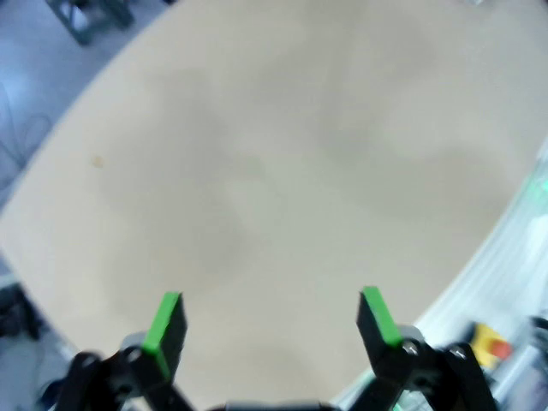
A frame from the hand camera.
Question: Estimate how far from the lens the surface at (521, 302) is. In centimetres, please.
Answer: Roughly 55.7 cm.

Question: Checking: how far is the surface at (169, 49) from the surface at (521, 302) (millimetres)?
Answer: Estimated: 893 mm.

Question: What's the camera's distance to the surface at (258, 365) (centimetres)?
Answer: I'd say 40.4 cm.

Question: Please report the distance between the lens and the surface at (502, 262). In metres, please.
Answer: Approximately 0.551 m.

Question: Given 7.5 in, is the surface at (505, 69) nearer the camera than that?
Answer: no

